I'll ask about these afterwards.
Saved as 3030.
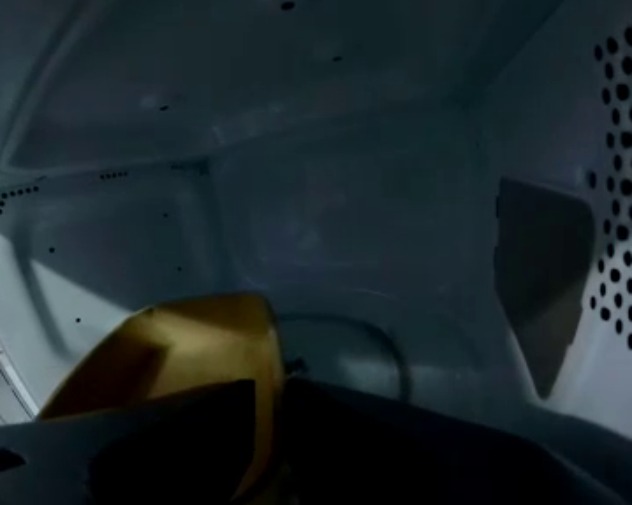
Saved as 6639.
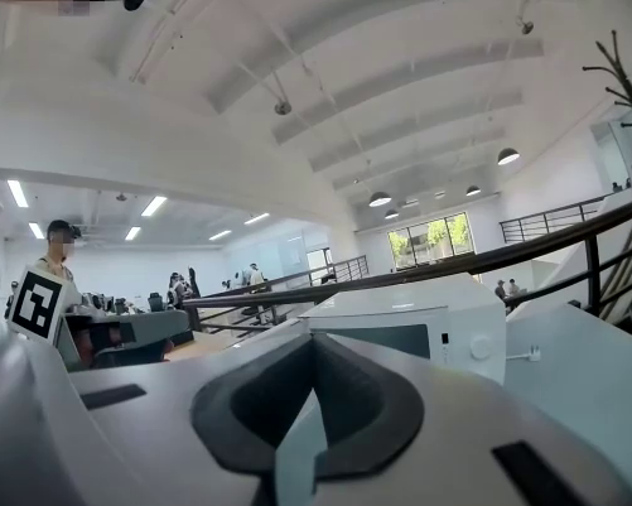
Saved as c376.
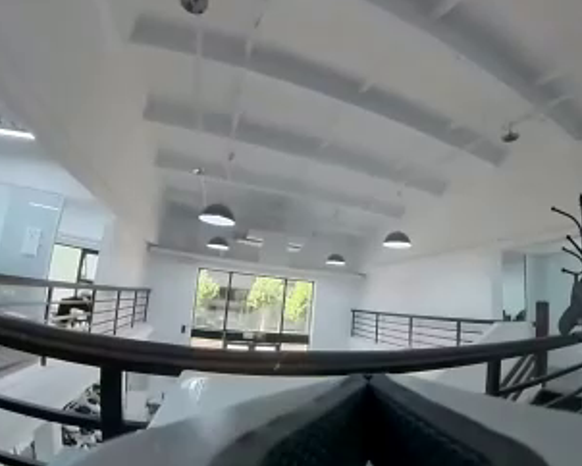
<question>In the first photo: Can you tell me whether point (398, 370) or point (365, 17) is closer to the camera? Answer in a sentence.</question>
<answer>From the camera's viewpoint, the closer of point (398, 370) and point (365, 17) is point (365, 17).</answer>
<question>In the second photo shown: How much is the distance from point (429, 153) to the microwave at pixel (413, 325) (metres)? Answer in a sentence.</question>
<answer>Point (429, 153) and the microwave at pixel (413, 325) are 5.485 metres apart.</answer>
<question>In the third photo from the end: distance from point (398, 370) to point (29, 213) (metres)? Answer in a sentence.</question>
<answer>The direct distance between point (398, 370) and point (29, 213) works out to 0.292 metres.</answer>
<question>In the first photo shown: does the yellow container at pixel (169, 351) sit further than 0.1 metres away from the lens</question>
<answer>yes</answer>
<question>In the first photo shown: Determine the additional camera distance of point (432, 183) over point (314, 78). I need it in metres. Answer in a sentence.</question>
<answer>The depth gap between point (314, 78) and the farther point (432, 183) is 0.059 metres.</answer>
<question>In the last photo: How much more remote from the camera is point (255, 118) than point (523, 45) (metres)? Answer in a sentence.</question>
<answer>Point (255, 118) sits deeper in the scene than point (523, 45), by 2.236 metres.</answer>
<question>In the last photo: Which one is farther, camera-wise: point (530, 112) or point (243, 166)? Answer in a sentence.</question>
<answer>Of point (530, 112) and point (243, 166), the camera is farther from point (243, 166).</answer>
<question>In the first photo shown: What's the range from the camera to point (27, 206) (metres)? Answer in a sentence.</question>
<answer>From the lens, point (27, 206) is about 0.123 metres away.</answer>
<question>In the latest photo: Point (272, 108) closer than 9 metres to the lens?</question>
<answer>yes</answer>
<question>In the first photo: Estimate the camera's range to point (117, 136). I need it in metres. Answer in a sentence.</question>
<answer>Point (117, 136) has a depth from the camera of 0.154 metres.</answer>
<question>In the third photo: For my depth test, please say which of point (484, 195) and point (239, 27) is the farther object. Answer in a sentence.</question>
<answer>Comparing how far point (484, 195) and point (239, 27) are from the camera, the farther is point (484, 195).</answer>
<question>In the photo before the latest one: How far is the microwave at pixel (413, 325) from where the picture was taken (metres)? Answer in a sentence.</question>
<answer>The picture puts the microwave at pixel (413, 325) at a depth of 0.352 metres.</answer>
